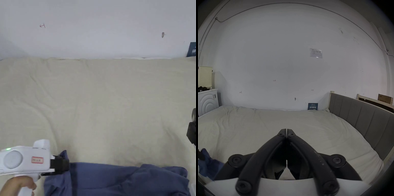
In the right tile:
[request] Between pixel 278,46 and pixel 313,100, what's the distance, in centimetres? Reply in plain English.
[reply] I get 108.3 cm.
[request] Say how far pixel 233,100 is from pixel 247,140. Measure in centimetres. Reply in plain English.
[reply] Estimated: 111.4 cm.
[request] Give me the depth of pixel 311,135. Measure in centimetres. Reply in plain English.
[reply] Estimated at 54.7 cm.
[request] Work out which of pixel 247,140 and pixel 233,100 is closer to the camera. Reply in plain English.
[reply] Pixel 247,140, by the look of it.
